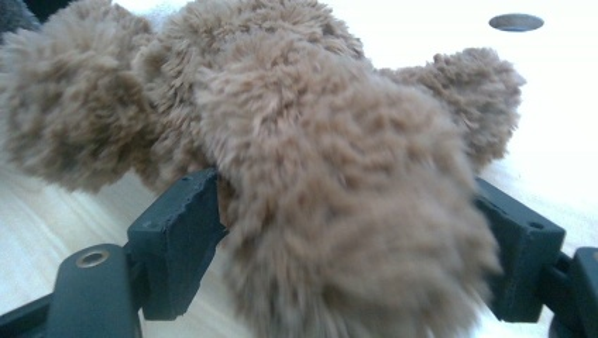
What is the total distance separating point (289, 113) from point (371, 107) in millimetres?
23

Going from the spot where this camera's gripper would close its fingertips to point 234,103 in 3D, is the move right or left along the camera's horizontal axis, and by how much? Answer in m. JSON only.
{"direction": "left", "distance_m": 0.028}

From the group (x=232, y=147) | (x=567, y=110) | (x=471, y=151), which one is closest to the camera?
(x=232, y=147)

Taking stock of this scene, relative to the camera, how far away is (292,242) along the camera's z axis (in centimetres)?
7.4

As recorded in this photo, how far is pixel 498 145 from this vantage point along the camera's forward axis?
0.169 m

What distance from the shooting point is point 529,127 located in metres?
0.214

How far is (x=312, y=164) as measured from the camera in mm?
80

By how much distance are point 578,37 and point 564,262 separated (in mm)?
331

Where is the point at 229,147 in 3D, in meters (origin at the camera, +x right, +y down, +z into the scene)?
(-0.020, -0.007, 0.090)

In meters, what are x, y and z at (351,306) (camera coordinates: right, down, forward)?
(0.012, 0.031, 0.069)

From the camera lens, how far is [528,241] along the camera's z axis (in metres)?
0.067

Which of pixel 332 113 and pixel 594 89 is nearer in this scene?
pixel 332 113

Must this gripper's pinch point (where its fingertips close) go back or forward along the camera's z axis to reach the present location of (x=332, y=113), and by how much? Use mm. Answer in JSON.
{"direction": "back", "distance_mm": 27}

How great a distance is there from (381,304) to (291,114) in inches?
2.14

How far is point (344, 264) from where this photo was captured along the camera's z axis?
0.070 meters

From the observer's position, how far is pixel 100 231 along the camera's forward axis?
0.691 ft

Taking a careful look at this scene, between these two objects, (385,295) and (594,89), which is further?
(594,89)

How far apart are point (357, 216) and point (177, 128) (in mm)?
81

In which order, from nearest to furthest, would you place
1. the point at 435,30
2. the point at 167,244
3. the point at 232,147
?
the point at 167,244, the point at 232,147, the point at 435,30

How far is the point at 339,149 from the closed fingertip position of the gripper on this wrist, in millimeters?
35

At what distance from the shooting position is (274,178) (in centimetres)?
8.1

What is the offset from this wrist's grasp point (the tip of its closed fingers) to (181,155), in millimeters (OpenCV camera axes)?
(-53, -14, 3)

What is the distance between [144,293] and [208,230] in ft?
0.081

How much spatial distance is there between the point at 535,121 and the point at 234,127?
0.229 meters

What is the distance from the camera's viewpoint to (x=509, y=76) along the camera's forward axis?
16.2 centimetres

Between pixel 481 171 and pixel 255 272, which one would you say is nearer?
pixel 255 272

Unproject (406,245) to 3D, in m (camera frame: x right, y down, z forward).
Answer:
(0.025, 0.017, 0.069)
